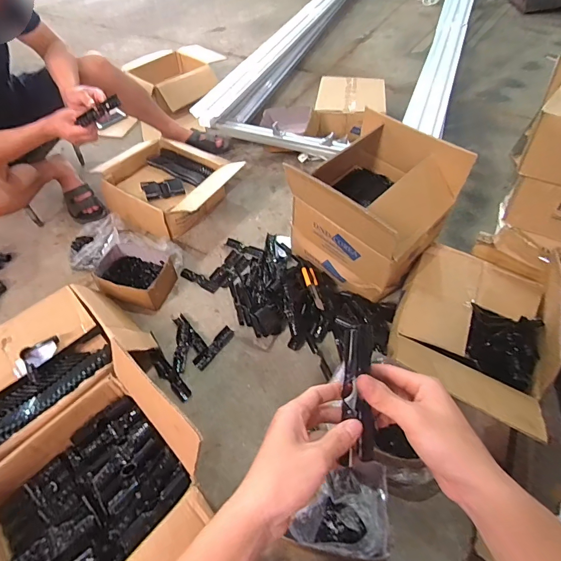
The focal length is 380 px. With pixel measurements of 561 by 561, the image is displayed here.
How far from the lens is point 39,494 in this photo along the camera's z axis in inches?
30.26

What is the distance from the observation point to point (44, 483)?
0.781 metres

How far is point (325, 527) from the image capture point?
0.798 m

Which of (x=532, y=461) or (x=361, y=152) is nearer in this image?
(x=532, y=461)

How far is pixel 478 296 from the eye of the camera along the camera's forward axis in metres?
0.947

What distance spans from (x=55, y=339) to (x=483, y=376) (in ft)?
3.067

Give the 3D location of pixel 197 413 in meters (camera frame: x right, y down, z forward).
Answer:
(-0.196, 0.298, 0.906)

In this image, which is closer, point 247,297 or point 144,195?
point 247,297

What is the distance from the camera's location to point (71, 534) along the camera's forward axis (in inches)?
27.08

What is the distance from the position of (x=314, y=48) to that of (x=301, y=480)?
87.99 inches

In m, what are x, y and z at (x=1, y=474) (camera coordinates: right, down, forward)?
(-0.522, 0.355, 0.725)

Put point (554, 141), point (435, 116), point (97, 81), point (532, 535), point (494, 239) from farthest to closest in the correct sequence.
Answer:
point (435, 116)
point (97, 81)
point (494, 239)
point (554, 141)
point (532, 535)

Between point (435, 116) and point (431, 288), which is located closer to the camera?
point (431, 288)

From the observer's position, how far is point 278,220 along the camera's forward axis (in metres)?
1.271

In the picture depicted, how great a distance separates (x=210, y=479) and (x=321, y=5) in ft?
7.802

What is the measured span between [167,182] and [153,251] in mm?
261

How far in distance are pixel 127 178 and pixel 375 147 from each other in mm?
865

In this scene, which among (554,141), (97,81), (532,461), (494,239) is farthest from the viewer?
(97,81)

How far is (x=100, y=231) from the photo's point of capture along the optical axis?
1146 mm

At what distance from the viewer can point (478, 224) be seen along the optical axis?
1.211 m

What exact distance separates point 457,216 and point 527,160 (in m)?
0.541

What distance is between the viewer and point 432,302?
93.9cm

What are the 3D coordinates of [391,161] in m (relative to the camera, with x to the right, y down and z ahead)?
(0.296, -0.329, 1.014)
